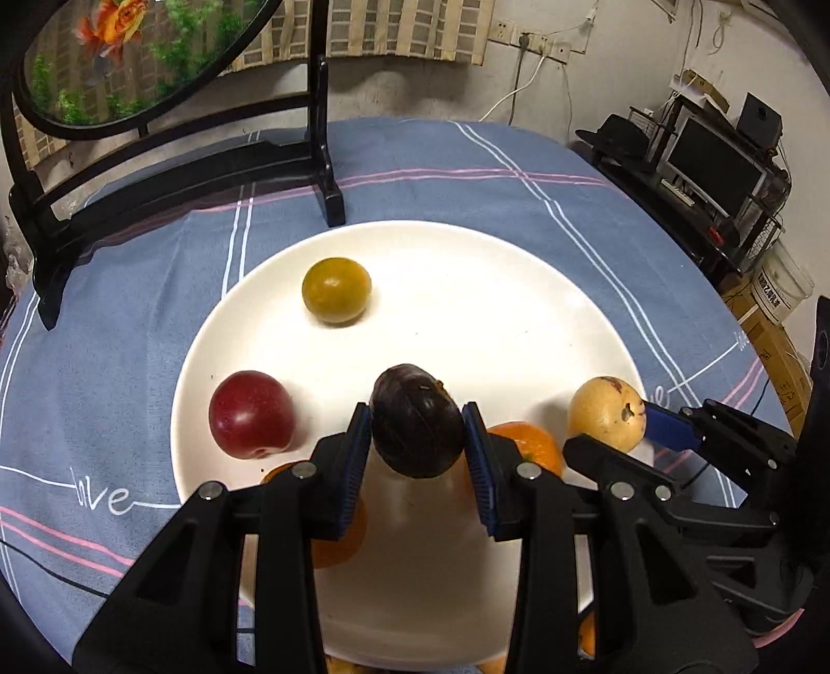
> The yellow-green fruit at column 336, row 291 stays where it is. Does the white plate at column 519, row 322 need to be moved left or right to reach it?
A: left B: right
A
> For reaching the yellow-green fruit at column 336, row 291, does the dark purple fruit at column 418, row 428 go up or down in the picture?
A: up B: down
A
> Does the yellow-green fruit at column 336, row 291 measure under 0.088 meters across?
A: Yes B: No
A
> Okay, so there's the dark purple fruit at column 418, row 428. Is the yellow-green fruit at column 336, row 291 closer to the camera than that, or farther?
A: farther B: closer
A
> For moving the dark purple fruit at column 418, row 428 to the white plate at column 519, row 322, state the direction in the image: up or down.
A: down B: up
B
